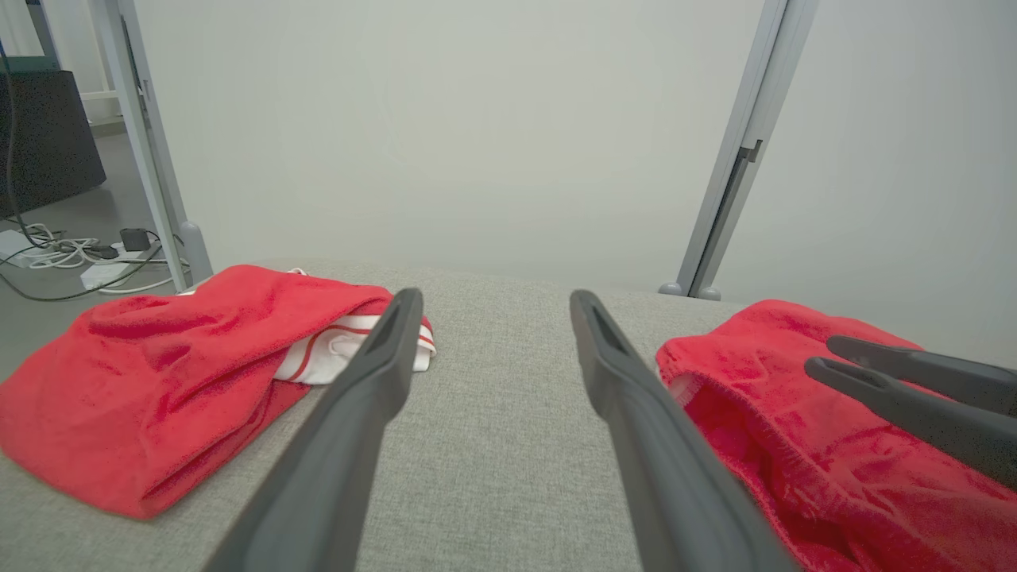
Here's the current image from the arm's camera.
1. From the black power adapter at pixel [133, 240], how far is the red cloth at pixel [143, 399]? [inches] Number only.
47.4
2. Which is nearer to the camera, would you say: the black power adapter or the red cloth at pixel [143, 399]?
red cloth
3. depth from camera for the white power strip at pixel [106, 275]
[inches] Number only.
38.0
